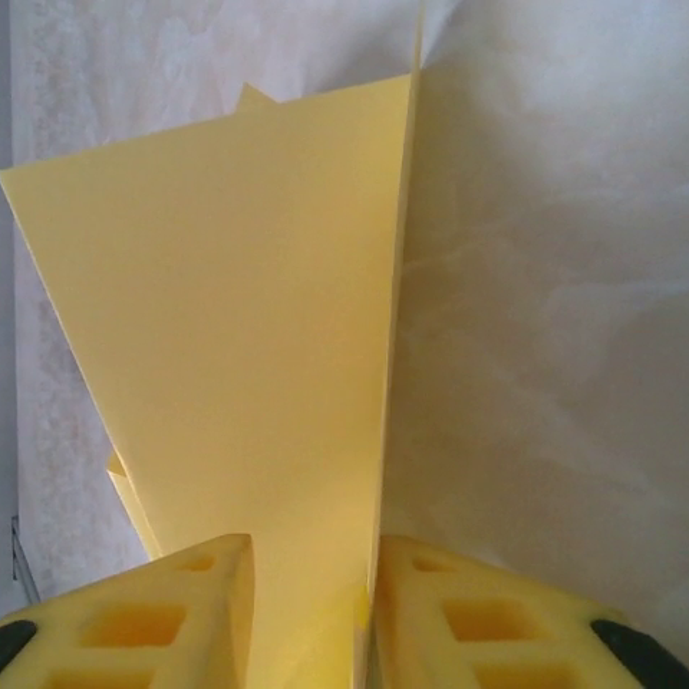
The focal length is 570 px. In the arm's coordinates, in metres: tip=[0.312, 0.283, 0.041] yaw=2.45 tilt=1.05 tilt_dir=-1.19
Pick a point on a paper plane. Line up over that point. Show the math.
Paper plane: pixel (241, 317)
Where the gripper would land: (440, 530)
Offset right in the picture ~ -0.022 m
Offset up in the picture ~ 0.041 m
Picture right, in the arm's axes = (cos(yaw), sin(yaw)) = (cos(2.45), sin(2.45)) = (-0.770, 0.638)
Picture up, in the arm's axes = (-sin(yaw), cos(yaw)) = (-0.638, -0.770)
Move = offset right * picture right + offset up * picture up = -0.022 * (-0.770, 0.638) + 0.041 * (-0.638, -0.770) = (-0.009, -0.046) m
New position = tip + move = (0.312, 0.283) + (-0.009, -0.046) = (0.303, 0.237) m
Length of the move = sqrt((-0.009)**2 + (-0.046)**2) = 0.047 m
Lined up before moving (within 0.02 m)? 0.047 >= 0.02, so no
